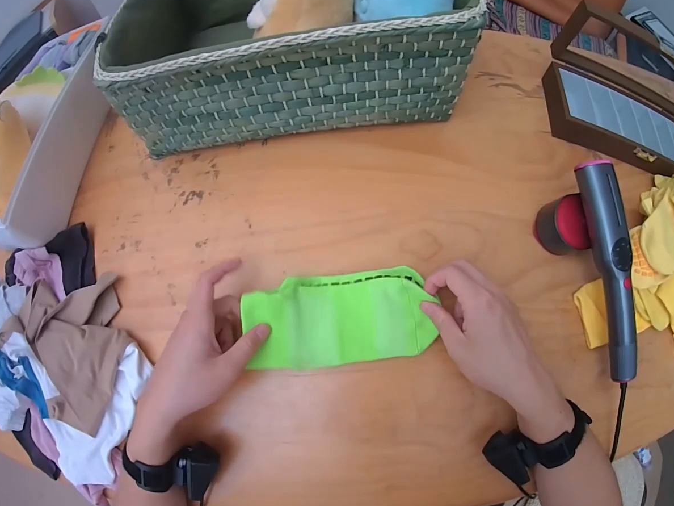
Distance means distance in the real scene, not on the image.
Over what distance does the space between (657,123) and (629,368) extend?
1.366 feet

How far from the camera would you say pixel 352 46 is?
274mm

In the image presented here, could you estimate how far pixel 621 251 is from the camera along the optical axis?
0.268 meters

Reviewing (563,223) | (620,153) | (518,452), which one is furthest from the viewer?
(620,153)

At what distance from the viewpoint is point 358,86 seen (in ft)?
1.079

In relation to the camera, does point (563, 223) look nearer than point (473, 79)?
Yes

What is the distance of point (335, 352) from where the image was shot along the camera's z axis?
1.062 ft

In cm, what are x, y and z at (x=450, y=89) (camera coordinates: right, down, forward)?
(12.1, -18.0, 33.7)

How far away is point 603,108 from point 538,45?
0.190 meters

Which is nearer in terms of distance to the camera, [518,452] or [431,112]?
[518,452]

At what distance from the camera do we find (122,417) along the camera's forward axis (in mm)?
317

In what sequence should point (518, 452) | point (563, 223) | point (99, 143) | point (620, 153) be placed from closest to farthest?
1. point (518, 452)
2. point (563, 223)
3. point (620, 153)
4. point (99, 143)

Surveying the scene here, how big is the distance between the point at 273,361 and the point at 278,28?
334 millimetres

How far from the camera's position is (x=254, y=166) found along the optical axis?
40.3cm

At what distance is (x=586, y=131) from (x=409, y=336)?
1.193 ft

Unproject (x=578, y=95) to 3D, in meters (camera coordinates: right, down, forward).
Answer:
(0.336, -0.230, 0.368)

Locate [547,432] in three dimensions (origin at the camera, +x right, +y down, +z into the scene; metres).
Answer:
(0.186, 0.160, 0.238)

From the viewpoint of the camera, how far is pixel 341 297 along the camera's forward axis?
13.49 inches

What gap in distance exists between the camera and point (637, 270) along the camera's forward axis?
0.312 metres

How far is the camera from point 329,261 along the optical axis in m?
0.366

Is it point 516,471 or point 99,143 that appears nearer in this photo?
point 516,471

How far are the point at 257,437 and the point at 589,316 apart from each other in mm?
394

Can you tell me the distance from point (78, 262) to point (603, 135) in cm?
73.8
